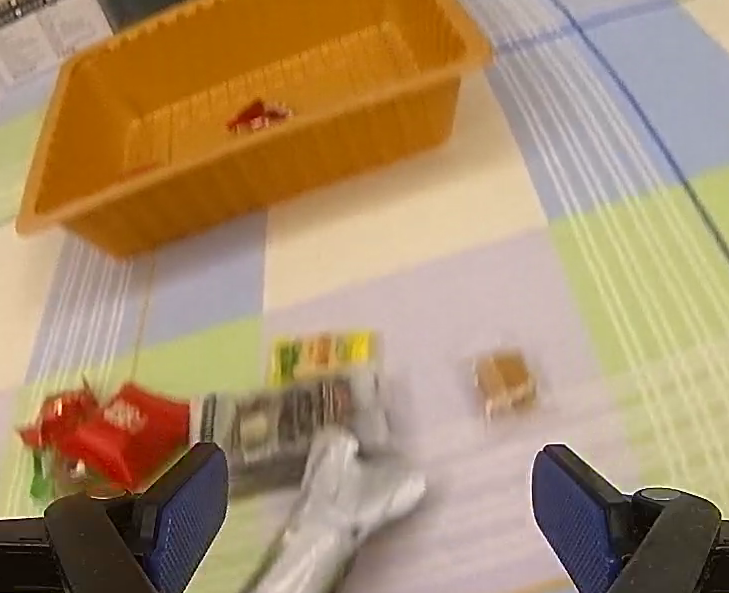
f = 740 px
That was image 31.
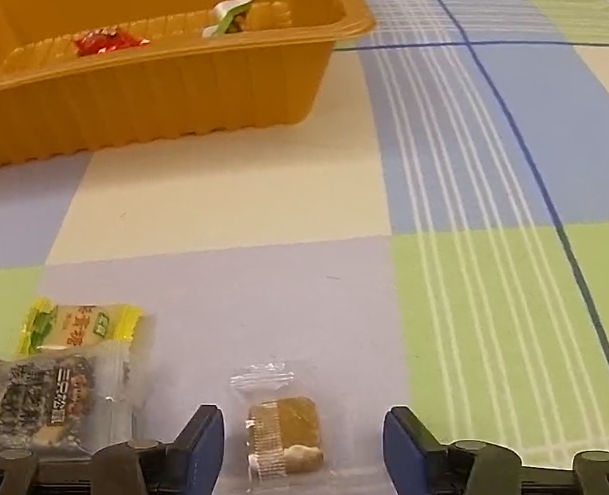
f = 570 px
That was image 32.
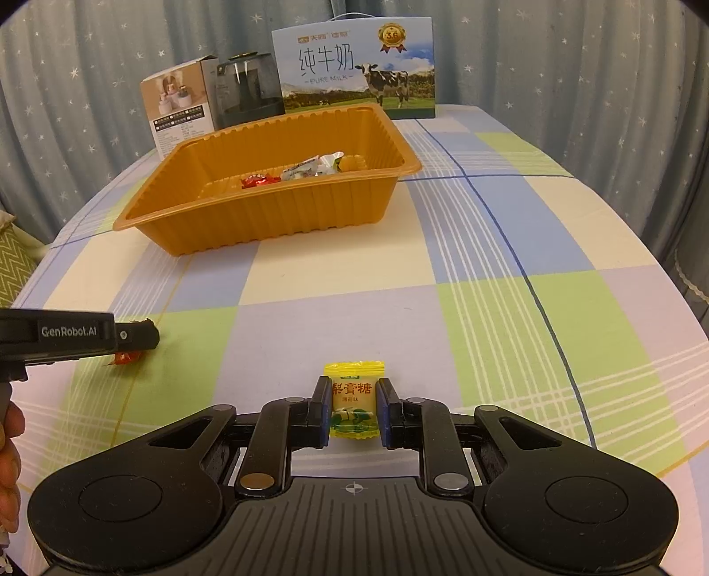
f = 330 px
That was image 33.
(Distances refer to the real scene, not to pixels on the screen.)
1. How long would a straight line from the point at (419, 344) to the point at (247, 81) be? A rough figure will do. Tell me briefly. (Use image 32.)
Roughly 14 centimetres in a straight line.
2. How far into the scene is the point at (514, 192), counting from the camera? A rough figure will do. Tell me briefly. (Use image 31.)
Roughly 38 centimetres from the viewpoint.
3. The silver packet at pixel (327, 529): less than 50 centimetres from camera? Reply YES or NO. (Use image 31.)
YES
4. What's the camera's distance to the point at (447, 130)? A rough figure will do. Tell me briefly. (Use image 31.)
Somewhere near 41 centimetres.
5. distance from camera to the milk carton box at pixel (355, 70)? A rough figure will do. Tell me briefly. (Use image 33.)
Roughly 47 centimetres from the viewpoint.
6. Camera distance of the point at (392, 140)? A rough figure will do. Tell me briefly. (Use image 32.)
Estimated at 28 centimetres.
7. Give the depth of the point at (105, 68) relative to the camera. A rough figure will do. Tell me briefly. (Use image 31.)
52 centimetres, roughly.
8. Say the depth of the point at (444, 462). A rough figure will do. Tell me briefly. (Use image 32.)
The point at (444, 462) sits about 10 centimetres away.
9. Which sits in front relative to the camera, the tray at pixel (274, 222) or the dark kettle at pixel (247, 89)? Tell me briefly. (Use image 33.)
The tray is closer.
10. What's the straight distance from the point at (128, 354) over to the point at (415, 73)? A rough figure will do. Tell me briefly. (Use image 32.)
Just about 23 centimetres.
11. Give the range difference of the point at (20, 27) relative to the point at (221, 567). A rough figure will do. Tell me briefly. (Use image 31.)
The point at (20, 27) is 39 centimetres farther back.
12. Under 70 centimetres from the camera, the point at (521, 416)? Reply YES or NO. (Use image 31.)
YES
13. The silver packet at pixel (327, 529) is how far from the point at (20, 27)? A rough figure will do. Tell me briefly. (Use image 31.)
The distance is about 64 centimetres.
